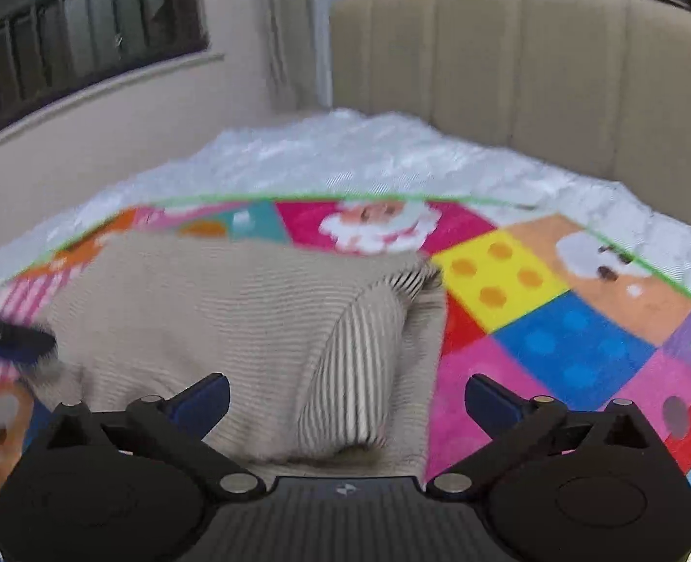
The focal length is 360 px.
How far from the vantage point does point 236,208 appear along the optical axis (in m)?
0.428

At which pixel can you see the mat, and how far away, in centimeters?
(560, 312), 24.6 centimeters

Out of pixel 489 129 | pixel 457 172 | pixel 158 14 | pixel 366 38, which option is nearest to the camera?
pixel 457 172

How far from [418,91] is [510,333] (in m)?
0.613

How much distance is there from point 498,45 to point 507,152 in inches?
7.78

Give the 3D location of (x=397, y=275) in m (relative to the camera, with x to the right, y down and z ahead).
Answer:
(0.027, -0.003, 0.192)

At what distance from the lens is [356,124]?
72.1 centimetres

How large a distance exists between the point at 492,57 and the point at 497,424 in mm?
637

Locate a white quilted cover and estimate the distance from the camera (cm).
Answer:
(366, 156), 55.8 cm

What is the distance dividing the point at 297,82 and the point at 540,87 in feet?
4.354

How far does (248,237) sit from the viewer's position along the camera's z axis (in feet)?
1.227

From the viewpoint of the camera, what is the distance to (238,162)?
0.602 meters

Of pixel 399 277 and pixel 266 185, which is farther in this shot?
pixel 266 185

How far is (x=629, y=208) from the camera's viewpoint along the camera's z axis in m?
0.384

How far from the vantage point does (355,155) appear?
1.861ft

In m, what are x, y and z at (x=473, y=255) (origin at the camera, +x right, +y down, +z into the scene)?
(0.113, -0.023, 0.308)

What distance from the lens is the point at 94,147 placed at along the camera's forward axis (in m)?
1.187

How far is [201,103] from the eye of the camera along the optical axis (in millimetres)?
1397

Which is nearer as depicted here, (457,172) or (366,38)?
(457,172)
